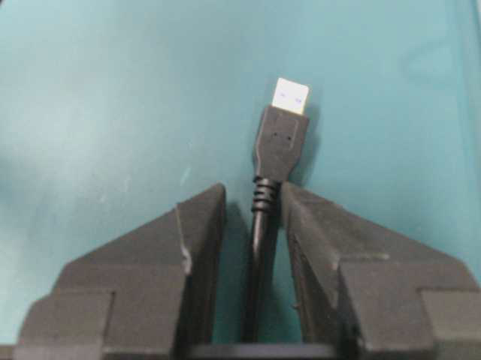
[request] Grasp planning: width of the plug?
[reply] 0.012 m
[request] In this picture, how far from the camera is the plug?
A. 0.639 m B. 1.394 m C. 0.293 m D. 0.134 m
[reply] D
